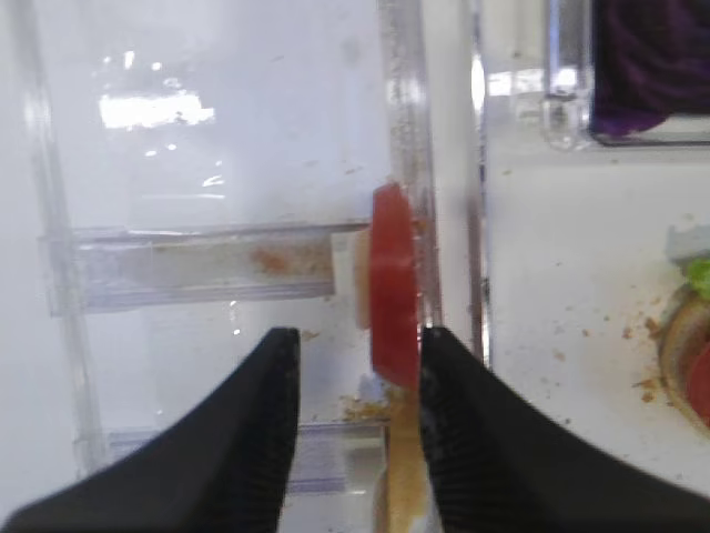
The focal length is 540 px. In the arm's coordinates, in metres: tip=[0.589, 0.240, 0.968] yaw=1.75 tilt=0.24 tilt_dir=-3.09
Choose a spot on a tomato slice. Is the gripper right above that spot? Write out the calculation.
Tomato slice: pixel (393, 274)
Spot straight below the gripper: (350, 284)
Offset right in the image ≈ 0.014 m
Offset up in the image ≈ 0.008 m
Image right, in the arm's axes = (cos(yaw), sin(yaw)) = (cos(1.75), sin(1.75)) = (-0.178, 0.984)
Image up, in the arm's axes = (-sin(yaw), cos(yaw)) = (-0.984, -0.178)
Move = offset right · image right + offset up · image up = 0.014 · (-0.178, 0.984) + 0.008 · (-0.984, -0.178) = (-0.010, 0.012) m
New position = tip + move = (0.589, 0.240) + (-0.010, 0.012) = (0.579, 0.252) m
Length of the move = √((-0.010)² + 0.012²) = 0.016 m
Lined up (within 0.02 m)? 0.016 < 0.02, so yes
